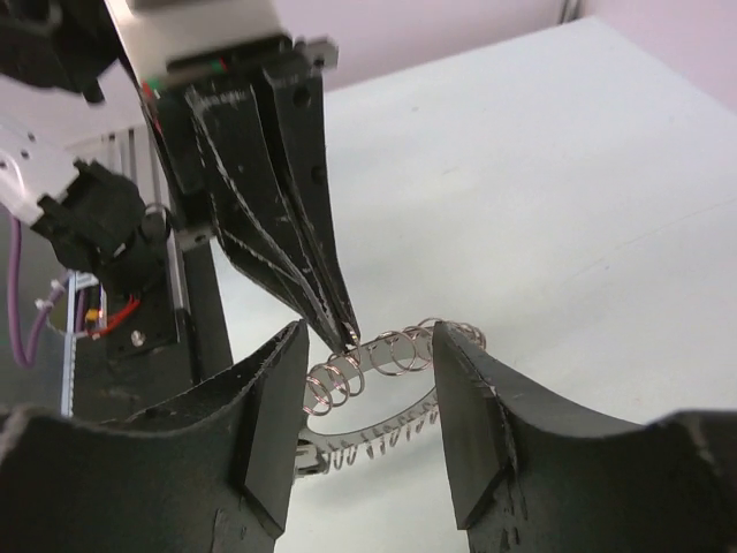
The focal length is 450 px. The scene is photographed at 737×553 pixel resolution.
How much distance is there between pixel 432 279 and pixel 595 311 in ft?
0.56

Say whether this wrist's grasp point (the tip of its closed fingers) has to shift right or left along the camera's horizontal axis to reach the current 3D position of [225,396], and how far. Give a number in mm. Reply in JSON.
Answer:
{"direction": "left", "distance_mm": 27}

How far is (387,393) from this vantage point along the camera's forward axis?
423mm

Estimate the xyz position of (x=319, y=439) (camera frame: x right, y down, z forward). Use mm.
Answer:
(-30, 87, 246)

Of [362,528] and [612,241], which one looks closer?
[362,528]

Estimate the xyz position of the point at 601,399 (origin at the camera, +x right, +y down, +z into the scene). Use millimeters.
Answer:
(206, 108, 404)

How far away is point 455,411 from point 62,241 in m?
0.42

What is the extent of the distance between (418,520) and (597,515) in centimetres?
35.6

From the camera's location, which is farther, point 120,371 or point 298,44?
point 120,371

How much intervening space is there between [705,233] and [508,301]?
0.795 feet

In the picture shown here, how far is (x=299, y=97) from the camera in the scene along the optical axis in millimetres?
178

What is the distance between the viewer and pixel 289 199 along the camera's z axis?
0.20 metres

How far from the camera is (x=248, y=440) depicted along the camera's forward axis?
0.08 metres

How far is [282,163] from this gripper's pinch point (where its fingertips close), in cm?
8.5

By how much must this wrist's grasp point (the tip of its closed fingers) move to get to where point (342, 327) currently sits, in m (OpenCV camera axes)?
(-0.014, 0.006, 0.064)

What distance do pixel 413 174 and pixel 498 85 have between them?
225 millimetres

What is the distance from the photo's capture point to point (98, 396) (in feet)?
1.44

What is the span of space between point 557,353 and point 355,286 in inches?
8.55

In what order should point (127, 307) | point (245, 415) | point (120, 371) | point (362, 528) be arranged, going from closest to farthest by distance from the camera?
point (245, 415) → point (362, 528) → point (120, 371) → point (127, 307)

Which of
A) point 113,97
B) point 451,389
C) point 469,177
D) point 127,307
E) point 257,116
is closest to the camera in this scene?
point 451,389

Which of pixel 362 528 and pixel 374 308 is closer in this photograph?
pixel 362 528

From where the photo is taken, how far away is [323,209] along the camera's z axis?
202mm

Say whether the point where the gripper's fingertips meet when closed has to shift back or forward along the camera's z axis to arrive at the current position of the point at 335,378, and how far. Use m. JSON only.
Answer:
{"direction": "forward", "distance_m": 0.069}

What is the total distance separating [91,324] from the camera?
1.600 ft

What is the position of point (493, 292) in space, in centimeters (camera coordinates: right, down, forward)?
(12.7, 1.3, 47.7)

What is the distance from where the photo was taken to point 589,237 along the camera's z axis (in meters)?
0.51

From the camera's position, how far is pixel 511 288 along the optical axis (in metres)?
0.48
